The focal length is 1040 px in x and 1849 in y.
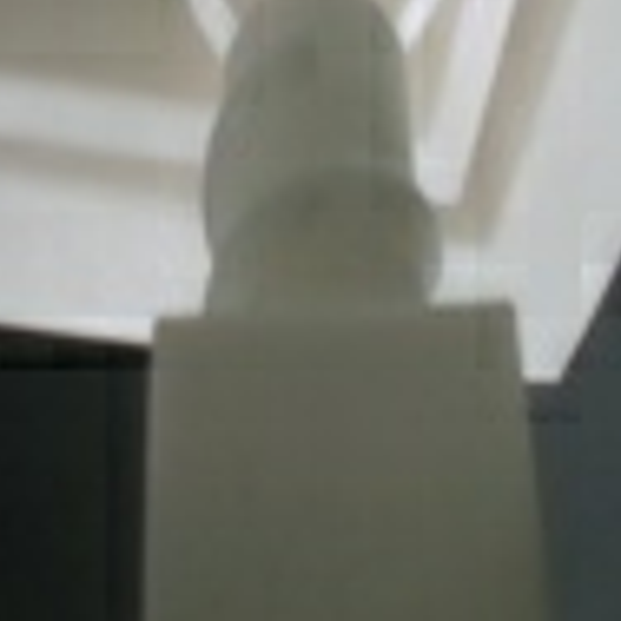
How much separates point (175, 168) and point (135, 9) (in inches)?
0.52

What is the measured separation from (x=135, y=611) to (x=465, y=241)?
12.6cm

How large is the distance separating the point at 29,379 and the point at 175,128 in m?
0.081

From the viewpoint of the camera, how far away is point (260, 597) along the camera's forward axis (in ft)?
0.248

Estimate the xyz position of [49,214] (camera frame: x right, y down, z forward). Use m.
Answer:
(-0.036, -0.007, 0.141)

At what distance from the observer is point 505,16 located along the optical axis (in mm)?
131

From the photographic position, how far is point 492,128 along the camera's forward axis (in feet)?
0.466

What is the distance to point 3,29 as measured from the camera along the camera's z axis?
5.29 inches

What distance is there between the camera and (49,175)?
0.138 metres

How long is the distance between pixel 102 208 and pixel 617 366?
0.384ft

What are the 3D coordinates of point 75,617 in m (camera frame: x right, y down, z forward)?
(-0.056, 0.041, 0.247)

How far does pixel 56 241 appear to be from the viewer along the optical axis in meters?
0.143

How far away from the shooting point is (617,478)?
0.760 ft

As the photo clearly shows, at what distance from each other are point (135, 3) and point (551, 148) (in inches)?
2.23

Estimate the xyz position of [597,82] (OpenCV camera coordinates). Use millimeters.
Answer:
(36, -16, 134)

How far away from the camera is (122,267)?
0.146 m

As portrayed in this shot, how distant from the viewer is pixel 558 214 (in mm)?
144
